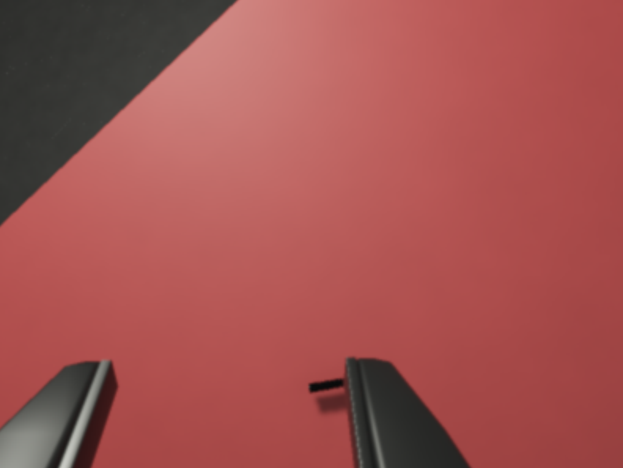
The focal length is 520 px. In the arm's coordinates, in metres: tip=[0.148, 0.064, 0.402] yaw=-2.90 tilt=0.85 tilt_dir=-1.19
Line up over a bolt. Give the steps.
Bolt: at (324, 385)
Going straight down, the gripper lands at: (339, 369)
Gap right in the picture ≈ -0.010 m
Gap up in the picture ≈ -0.010 m
Picture right, in the arm's axes = (cos(yaw), sin(yaw)) = (cos(-2.90), sin(-2.90)) = (-0.971, -0.239)
Picture up, in the arm's axes = (-sin(yaw), cos(yaw)) = (0.239, -0.971)
Move = gap right × picture right + gap up × picture up = -0.010 × (-0.971, -0.239) + (-0.010) × (0.239, -0.971) = (0.007, 0.012) m
New position = tip + move = (0.148, 0.064) + (0.007, 0.012) = (0.155, 0.076) m
Distance to move = √(0.007² + 0.012²) = 0.014 m
Lined up before the move (within 0.02 m)? 0.014 < 0.02, so yes
